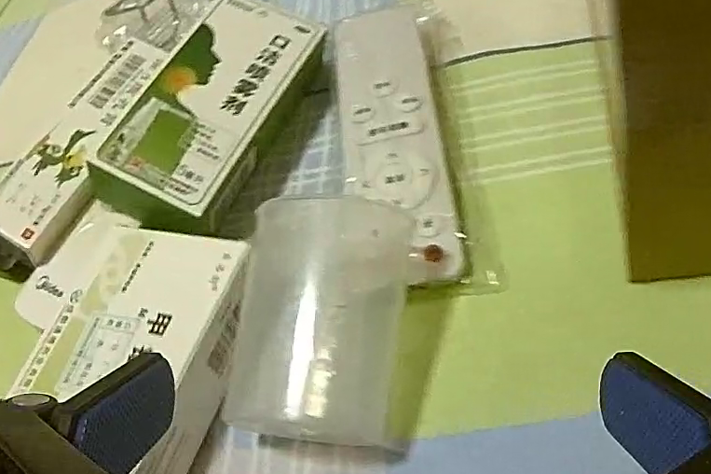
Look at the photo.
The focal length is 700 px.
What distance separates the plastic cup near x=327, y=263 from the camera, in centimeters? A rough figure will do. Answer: I'd estimate 21 cm.
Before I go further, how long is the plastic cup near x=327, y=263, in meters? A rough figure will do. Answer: 0.08 m.
